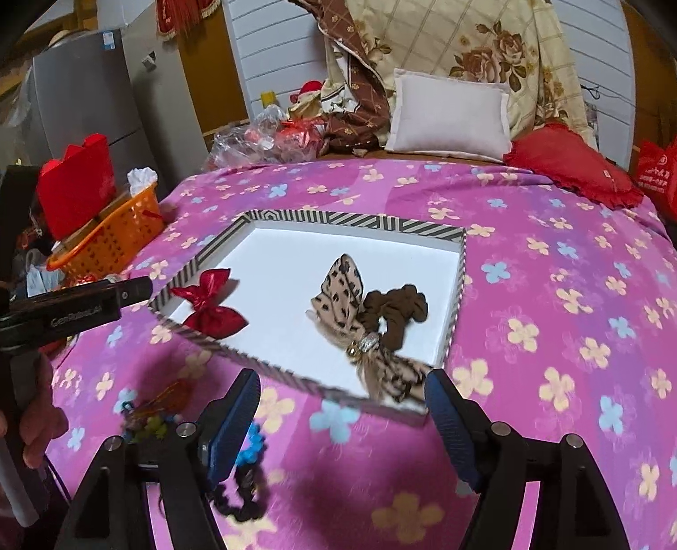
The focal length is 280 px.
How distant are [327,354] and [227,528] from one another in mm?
176

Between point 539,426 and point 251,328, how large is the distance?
11.33 inches

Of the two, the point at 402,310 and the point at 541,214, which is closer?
the point at 402,310

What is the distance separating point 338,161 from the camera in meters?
0.697

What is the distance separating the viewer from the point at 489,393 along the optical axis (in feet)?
0.602

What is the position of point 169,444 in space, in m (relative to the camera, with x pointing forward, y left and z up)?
(0.059, 0.050, -0.048)

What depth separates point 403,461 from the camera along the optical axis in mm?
157

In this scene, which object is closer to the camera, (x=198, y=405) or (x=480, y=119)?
(x=198, y=405)

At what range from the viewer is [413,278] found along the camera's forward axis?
0.299 m

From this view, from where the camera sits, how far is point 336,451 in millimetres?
171

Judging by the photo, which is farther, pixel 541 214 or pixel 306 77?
pixel 306 77

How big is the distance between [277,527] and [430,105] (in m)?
1.033

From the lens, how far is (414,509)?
0.127 metres

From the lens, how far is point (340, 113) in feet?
2.707

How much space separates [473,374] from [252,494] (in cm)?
19.9

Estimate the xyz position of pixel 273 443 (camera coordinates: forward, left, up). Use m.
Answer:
(0.180, 0.051, -0.129)

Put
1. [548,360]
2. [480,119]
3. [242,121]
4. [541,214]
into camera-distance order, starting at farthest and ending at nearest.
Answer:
[242,121], [480,119], [541,214], [548,360]

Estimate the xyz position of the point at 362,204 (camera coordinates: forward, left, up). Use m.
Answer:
(0.435, -0.038, 0.114)

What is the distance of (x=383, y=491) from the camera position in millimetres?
142

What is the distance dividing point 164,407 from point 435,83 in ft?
3.629

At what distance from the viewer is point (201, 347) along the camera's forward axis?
0.882 ft

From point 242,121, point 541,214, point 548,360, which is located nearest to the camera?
point 548,360

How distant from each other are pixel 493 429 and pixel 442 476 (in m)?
0.120
